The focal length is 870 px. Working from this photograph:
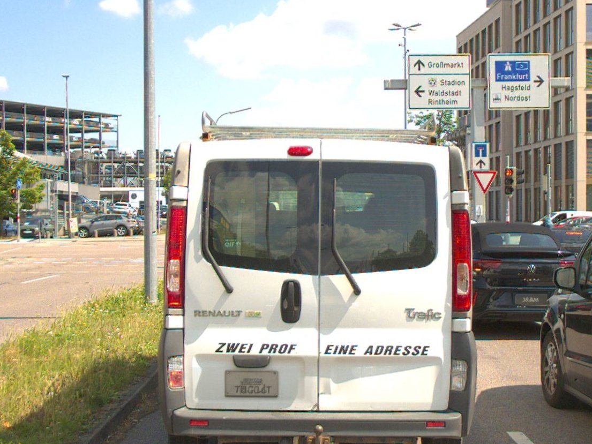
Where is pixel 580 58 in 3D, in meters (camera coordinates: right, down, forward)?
(23.23, -12.73, 69.84)

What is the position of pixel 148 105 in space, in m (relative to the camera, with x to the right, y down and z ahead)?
(-2.20, -1.65, 13.04)

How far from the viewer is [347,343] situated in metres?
4.82

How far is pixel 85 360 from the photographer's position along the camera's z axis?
7815mm

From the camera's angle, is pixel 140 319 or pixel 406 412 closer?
pixel 406 412

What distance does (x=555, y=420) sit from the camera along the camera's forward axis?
6.76 metres

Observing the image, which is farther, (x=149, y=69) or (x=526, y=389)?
(x=149, y=69)

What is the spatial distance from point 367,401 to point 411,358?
1.11ft

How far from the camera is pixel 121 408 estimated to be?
6536 mm

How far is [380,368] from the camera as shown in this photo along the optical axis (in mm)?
4866

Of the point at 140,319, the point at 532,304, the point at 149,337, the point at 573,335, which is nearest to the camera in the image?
the point at 573,335

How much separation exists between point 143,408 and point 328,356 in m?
2.79

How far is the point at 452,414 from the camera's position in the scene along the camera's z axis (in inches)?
189

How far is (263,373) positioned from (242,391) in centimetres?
15

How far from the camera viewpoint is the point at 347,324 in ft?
16.0

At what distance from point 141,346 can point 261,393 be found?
14.3 feet

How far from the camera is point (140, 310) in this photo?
1062cm

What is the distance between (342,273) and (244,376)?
0.80 metres

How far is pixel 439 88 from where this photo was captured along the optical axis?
1117 inches

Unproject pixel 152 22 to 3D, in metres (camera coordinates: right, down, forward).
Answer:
(-2.13, -2.85, 13.03)

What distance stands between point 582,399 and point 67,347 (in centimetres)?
521

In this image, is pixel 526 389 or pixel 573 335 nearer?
pixel 573 335

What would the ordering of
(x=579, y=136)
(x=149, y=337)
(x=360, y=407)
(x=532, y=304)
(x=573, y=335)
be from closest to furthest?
(x=360, y=407) < (x=573, y=335) < (x=149, y=337) < (x=532, y=304) < (x=579, y=136)
